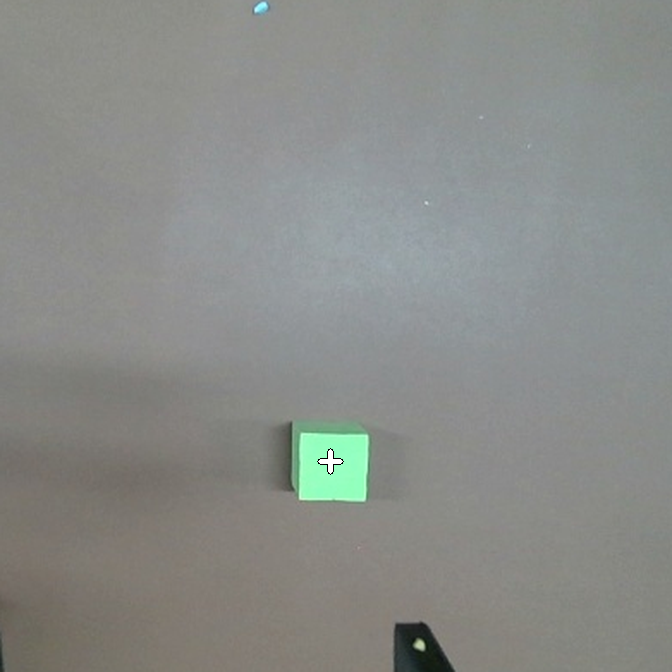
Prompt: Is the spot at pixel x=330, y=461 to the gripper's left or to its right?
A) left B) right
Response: B

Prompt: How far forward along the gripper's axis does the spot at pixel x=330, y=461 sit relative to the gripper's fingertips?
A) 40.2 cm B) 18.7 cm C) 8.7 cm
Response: A

